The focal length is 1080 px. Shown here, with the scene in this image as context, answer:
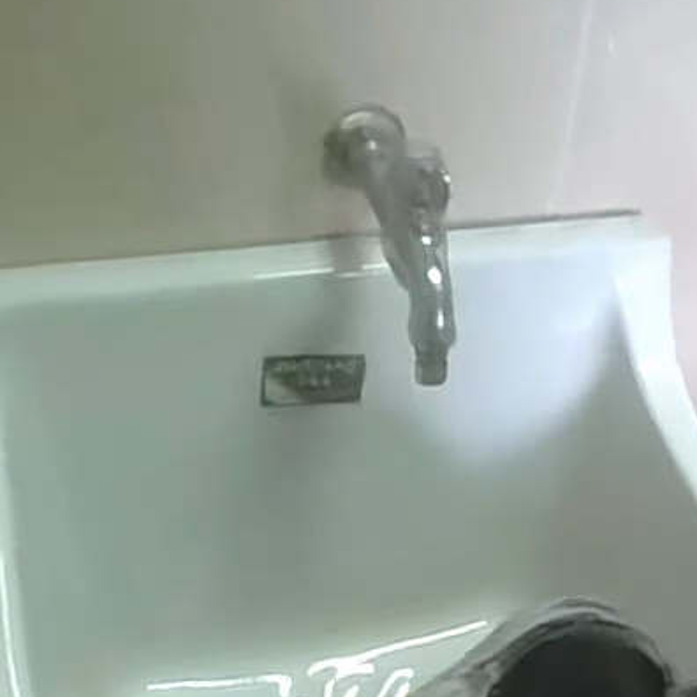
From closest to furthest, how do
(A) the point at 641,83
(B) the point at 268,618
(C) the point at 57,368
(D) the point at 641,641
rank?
(D) the point at 641,641, (C) the point at 57,368, (B) the point at 268,618, (A) the point at 641,83

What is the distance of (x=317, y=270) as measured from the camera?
0.622 m

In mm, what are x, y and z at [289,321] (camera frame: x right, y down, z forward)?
(-34, -15, 628)

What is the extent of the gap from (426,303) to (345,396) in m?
0.158

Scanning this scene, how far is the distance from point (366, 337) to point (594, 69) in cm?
37.1

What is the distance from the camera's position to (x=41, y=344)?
1.906ft

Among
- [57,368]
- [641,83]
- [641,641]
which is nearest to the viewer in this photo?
[641,641]

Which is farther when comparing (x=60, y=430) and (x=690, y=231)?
(x=690, y=231)

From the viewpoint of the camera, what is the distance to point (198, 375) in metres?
0.621

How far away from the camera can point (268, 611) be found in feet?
2.259

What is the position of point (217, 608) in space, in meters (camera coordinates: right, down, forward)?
(-0.082, 0.163, 0.671)

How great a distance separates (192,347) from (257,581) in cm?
16.4

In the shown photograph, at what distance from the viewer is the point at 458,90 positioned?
91.1 cm

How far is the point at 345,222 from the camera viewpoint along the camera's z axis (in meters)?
0.622

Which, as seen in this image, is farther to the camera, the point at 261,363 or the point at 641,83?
the point at 641,83

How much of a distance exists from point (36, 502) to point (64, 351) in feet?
0.283

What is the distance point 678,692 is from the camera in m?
0.368

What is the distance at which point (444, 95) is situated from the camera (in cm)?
91.5

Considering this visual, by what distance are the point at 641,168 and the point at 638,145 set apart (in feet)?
0.062

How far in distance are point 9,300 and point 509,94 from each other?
19.31 inches

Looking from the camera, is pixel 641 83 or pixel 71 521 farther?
pixel 641 83

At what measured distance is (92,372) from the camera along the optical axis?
1.958ft

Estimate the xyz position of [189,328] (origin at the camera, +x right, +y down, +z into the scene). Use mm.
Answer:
(-89, -11, 612)
